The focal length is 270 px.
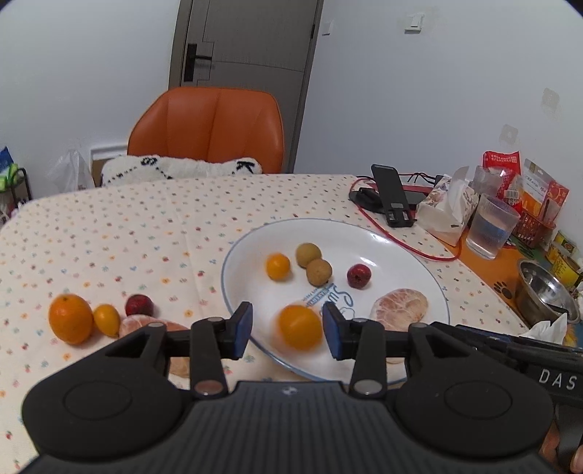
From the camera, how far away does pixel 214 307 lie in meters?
0.231

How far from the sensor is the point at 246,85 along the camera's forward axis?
1464mm

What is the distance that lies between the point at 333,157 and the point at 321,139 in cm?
17.0

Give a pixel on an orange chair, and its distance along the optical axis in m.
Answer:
(207, 127), 0.739 m

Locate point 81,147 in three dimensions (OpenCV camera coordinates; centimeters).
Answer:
(-125.9, -58.3, 120.4)

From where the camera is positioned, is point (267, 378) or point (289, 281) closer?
point (267, 378)

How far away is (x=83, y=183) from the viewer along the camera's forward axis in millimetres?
1165

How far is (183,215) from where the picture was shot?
0.353 m

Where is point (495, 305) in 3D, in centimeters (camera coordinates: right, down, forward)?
(27.3, 8.3, 27.6)

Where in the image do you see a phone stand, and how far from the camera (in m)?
[393,197], 0.440 m

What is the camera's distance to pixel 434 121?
85.9 cm

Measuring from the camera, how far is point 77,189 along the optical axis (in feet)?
3.660

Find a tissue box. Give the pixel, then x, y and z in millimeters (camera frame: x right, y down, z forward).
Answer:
[448, 215], at (260, -46, 387)

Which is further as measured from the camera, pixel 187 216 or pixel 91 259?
pixel 187 216

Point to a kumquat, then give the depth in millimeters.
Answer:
(106, 320), 173 millimeters

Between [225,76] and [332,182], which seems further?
[225,76]

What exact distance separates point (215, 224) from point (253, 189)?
135 millimetres

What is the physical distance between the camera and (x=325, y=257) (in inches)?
11.78

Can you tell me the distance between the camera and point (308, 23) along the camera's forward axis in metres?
1.332

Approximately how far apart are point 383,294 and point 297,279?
9.1 centimetres

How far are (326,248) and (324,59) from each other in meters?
1.590

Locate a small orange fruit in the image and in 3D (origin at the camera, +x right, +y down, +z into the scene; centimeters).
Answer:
(277,266), at (-1.1, 2.2, 25.7)

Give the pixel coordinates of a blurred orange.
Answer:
(300, 326)
